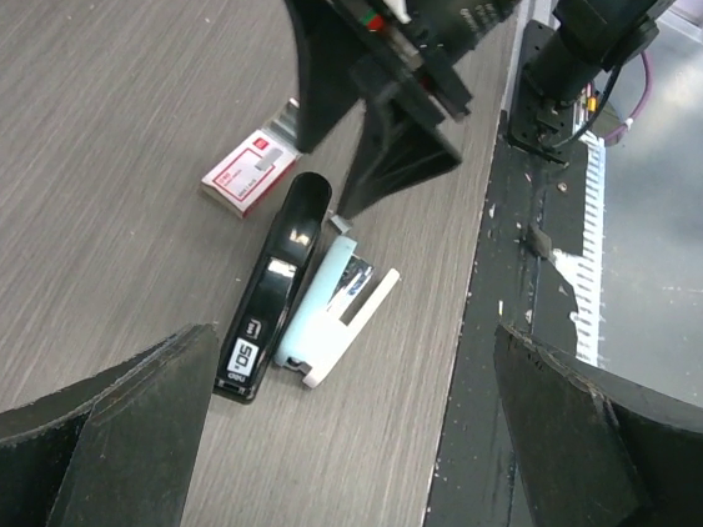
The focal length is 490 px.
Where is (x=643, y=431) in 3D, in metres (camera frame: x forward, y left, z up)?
(0.071, -0.044, -0.025)

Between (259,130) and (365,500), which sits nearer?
(365,500)

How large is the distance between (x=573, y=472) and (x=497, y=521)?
10.86 inches

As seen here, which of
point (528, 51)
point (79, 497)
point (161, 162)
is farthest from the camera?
point (528, 51)

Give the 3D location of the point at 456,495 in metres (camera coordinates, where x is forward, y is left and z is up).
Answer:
(0.327, -0.072, -0.158)

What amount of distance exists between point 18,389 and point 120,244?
0.106m

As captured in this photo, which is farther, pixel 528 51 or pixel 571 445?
pixel 528 51

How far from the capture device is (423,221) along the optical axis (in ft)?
1.367

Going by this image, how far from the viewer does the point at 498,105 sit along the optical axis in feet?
1.668

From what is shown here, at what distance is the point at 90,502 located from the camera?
79mm

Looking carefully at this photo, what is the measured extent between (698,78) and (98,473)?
0.824 m

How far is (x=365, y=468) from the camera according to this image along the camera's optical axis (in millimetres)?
318

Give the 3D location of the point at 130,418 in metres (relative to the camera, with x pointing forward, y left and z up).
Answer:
(0.094, 0.042, -0.030)

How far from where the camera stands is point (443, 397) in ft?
1.165

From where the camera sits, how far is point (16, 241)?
1.037ft

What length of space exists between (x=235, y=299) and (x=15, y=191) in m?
0.160

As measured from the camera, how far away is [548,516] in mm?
105

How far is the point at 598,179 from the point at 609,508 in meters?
0.493

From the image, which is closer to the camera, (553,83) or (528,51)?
(553,83)

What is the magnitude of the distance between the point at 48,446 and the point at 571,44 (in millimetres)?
528

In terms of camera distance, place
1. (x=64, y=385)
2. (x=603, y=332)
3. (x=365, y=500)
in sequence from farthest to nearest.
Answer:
1. (x=603, y=332)
2. (x=365, y=500)
3. (x=64, y=385)

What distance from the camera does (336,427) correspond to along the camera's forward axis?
32.4cm

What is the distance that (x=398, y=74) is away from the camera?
0.198m
